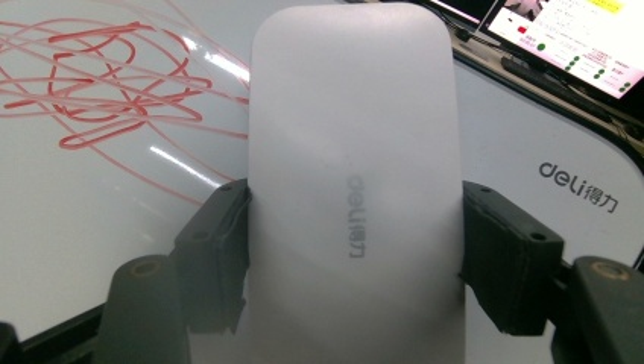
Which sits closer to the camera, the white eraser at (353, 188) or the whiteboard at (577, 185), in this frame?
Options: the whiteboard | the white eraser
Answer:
the white eraser
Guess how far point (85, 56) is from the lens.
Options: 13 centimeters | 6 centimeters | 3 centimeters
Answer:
13 centimeters
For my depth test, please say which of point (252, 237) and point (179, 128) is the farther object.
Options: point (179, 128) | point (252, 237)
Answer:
point (179, 128)
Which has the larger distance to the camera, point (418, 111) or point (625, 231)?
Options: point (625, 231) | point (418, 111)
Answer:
point (625, 231)
